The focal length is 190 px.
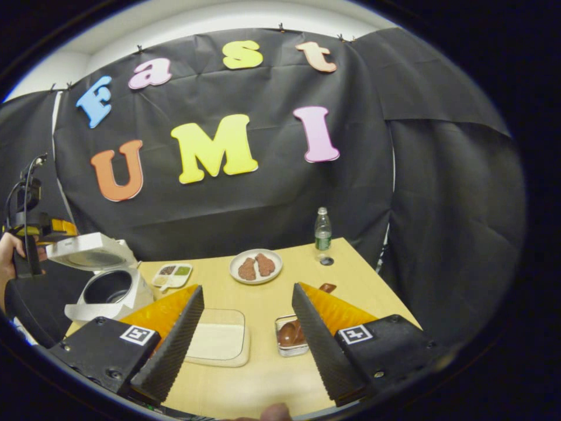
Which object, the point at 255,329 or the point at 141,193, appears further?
the point at 141,193

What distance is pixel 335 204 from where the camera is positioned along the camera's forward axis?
0.915 meters

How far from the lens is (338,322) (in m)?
0.086

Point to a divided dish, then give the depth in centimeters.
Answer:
[171,276], 59.2 centimeters

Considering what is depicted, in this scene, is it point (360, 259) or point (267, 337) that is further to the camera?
point (360, 259)

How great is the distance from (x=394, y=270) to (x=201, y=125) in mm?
1366

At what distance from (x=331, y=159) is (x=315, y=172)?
0.371 feet

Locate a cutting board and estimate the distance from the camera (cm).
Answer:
(218,344), 32.5 cm

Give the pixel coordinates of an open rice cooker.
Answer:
(110, 289)

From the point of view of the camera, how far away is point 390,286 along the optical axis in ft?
3.179

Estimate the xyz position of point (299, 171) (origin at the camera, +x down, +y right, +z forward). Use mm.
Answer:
(-200, 90, 831)

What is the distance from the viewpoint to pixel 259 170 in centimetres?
80.3

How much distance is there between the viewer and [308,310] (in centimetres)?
10.5

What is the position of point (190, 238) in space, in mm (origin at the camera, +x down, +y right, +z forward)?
(147, -411, 792)

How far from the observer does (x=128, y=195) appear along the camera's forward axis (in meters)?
0.651

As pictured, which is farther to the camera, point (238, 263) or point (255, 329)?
point (238, 263)

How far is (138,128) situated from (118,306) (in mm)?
816

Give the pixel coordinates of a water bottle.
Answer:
(322, 231)

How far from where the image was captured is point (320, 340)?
77mm

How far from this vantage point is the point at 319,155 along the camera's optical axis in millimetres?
838

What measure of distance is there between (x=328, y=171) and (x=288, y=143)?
9.39 inches
